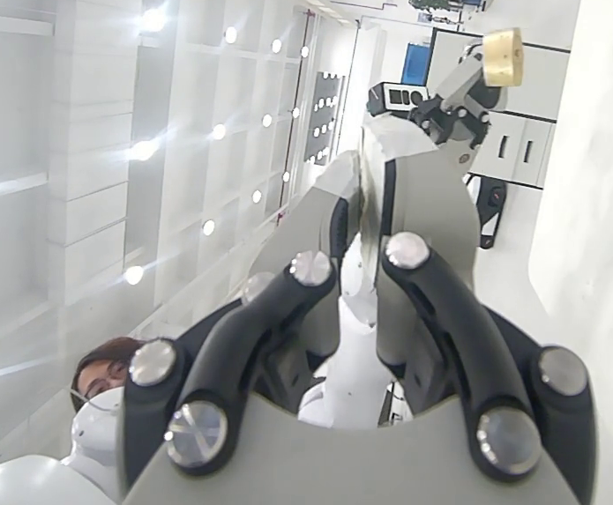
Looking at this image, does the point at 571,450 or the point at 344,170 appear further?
the point at 344,170

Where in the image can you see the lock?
(504, 55)

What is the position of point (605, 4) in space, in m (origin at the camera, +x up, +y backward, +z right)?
(0.280, -0.409, 0.350)

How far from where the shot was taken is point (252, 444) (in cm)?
6.6

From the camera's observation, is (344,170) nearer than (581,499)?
No

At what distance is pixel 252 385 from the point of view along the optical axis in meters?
0.076

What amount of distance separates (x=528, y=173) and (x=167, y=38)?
12.396 feet

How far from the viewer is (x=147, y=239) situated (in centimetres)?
506.4

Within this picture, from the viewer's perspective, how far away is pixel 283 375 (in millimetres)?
87

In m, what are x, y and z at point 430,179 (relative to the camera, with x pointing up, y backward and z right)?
(0.017, -0.100, 0.031)

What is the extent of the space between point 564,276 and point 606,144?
16.1 centimetres

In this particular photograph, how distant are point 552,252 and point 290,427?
55.5 centimetres

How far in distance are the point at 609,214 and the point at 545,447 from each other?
409 mm

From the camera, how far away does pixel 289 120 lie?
21.838 ft

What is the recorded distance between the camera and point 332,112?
254.47 inches

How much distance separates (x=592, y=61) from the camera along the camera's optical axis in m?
0.438

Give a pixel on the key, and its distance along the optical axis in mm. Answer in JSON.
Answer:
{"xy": [372, 186], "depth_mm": 109}

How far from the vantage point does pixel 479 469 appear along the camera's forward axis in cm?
5.9
